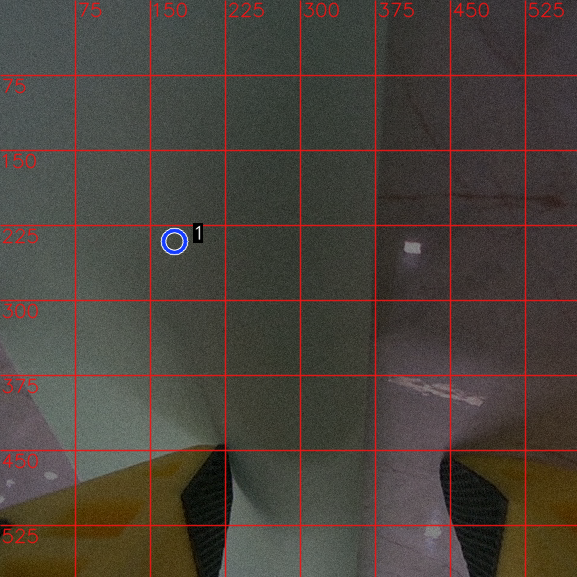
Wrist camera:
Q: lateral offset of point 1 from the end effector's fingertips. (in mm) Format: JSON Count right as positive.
{"right_mm": -27}
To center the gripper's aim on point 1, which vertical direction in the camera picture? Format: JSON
{"value": "up"}
